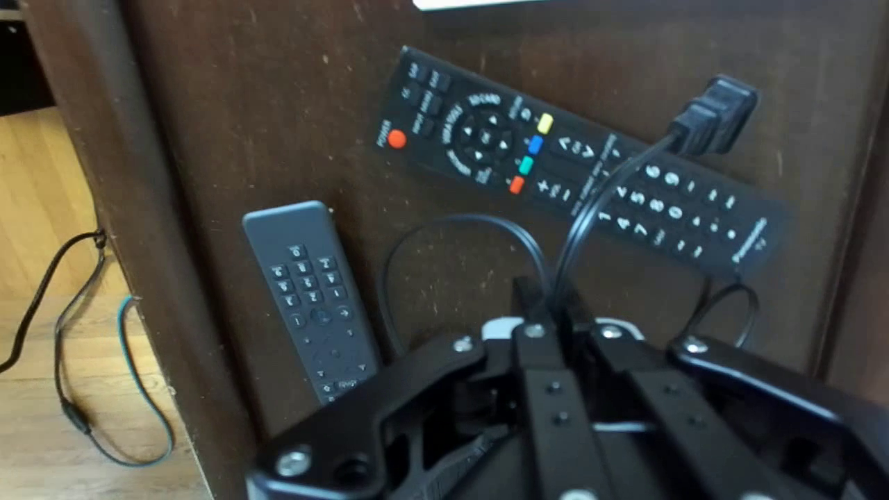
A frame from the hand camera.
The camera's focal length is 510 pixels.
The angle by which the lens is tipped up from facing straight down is 24 deg.
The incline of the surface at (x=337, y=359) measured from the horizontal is 4 deg.
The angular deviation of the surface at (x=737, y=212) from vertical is 87 deg.
